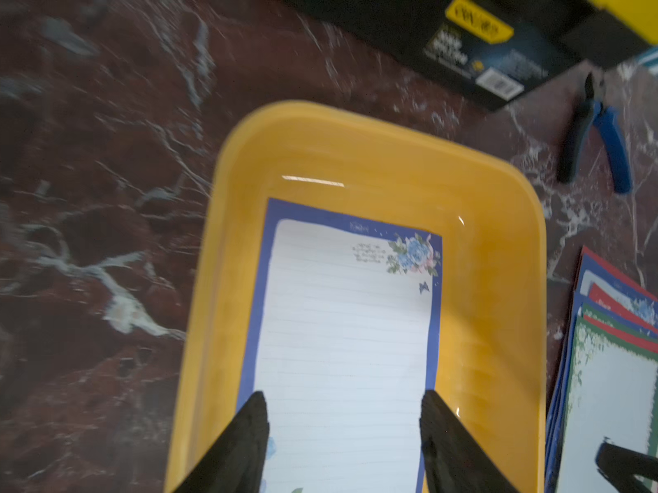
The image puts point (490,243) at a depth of 26 centimetres.
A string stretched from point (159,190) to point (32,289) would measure 9 centimetres.
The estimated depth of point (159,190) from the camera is 21 centimetres.
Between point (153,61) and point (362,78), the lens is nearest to point (153,61).
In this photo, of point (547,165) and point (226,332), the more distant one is point (547,165).
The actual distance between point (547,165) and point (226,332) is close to 39 centimetres.
